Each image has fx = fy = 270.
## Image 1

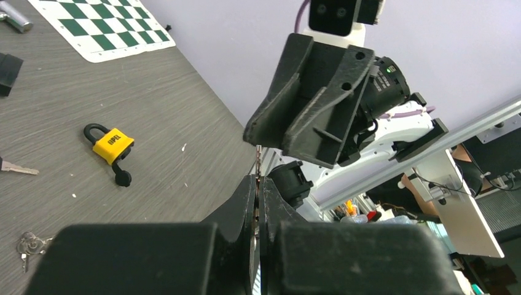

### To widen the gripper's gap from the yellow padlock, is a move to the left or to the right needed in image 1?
right

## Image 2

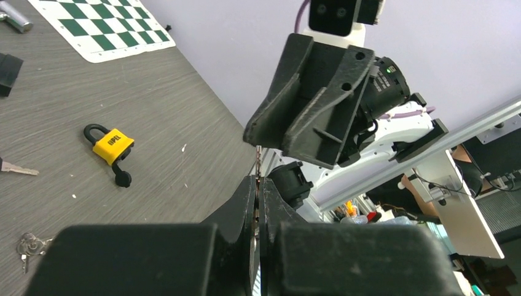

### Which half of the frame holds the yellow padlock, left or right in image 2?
left

